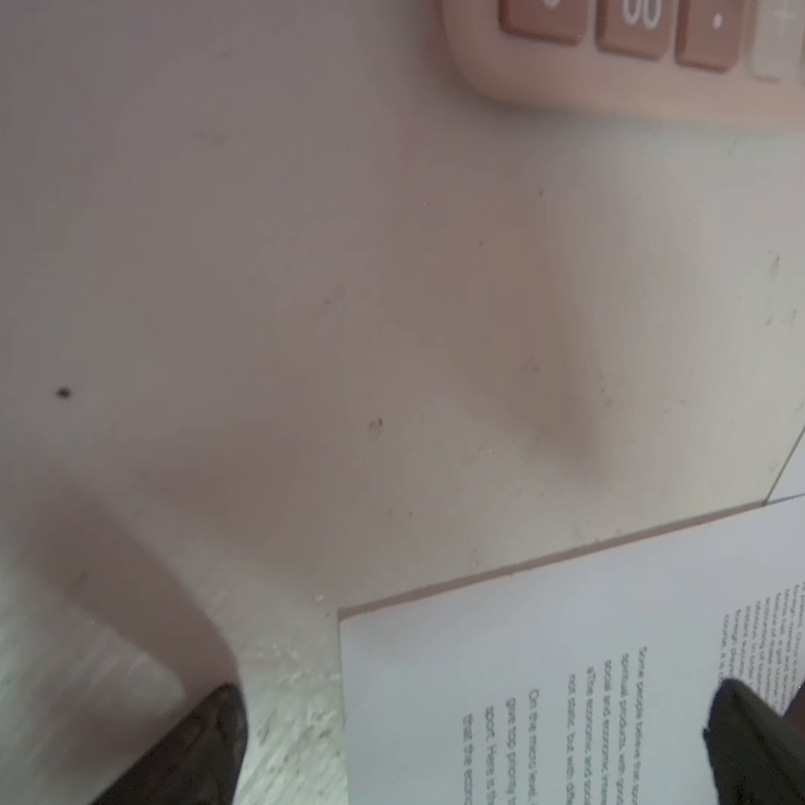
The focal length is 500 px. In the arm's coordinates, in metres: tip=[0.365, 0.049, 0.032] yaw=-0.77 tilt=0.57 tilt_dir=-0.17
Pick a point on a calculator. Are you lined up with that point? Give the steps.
Calculator: at (744, 59)
Going straight down, the gripper lands at: (416, 654)
Gap right in the image ~ 0.077 m
Gap up in the image ~ 0.126 m
Image right, in the arm's axes = (cos(yaw), sin(yaw)) = (cos(-0.77), sin(-0.77)) = (0.718, -0.696)
Image up, in the arm's axes = (-sin(yaw), cos(yaw)) = (0.696, 0.718)
Move = gap right * image right + gap up * image up = 0.077 * (0.718, -0.696) + 0.126 * (0.696, 0.718) = (0.143, 0.037) m
Goal = tip + move = (0.365, 0.049) + (0.143, 0.037) = (0.508, 0.086) m
Length of the move = sqrt(0.143**2 + 0.037**2) = 0.148 m
Lined up (within 0.02 m)? 0.148 >= 0.02, so no
